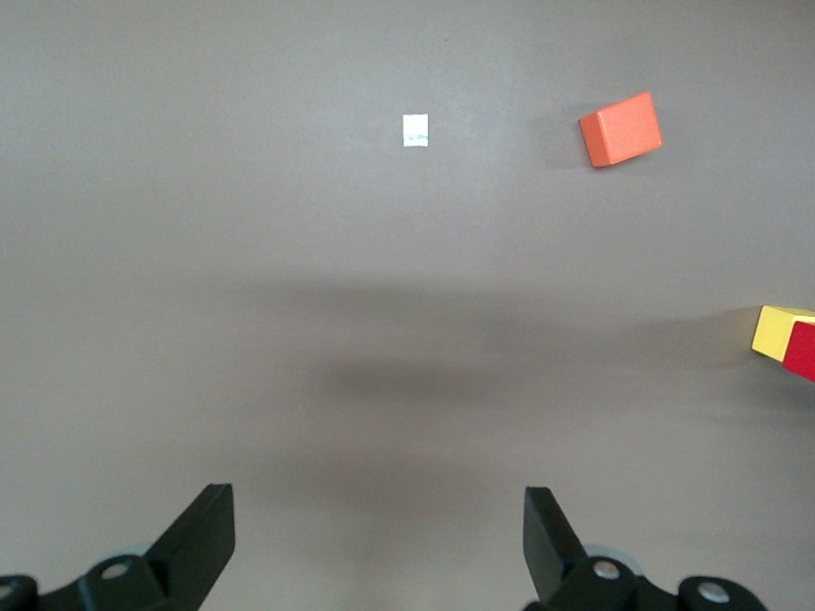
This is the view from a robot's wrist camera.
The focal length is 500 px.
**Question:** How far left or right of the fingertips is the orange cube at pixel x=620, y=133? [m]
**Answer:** 0.197 m to the right

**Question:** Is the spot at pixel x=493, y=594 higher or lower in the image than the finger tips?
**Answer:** lower

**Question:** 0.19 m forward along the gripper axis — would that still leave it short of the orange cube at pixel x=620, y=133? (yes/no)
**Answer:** yes

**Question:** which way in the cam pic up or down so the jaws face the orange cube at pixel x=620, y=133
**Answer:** up

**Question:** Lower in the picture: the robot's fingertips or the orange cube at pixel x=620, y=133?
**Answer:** the robot's fingertips

